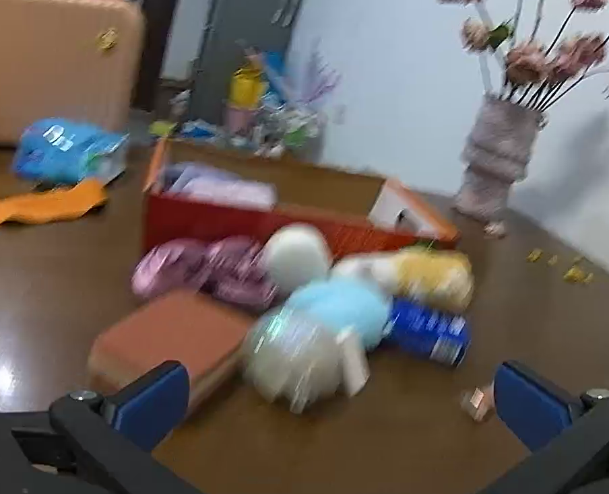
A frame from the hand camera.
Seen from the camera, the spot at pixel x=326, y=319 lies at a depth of 0.403 metres.
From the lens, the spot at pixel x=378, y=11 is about 1.997 metres away.
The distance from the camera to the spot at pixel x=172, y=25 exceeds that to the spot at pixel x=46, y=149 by 3.881 metres.
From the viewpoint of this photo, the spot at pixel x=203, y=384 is 0.302 metres away.
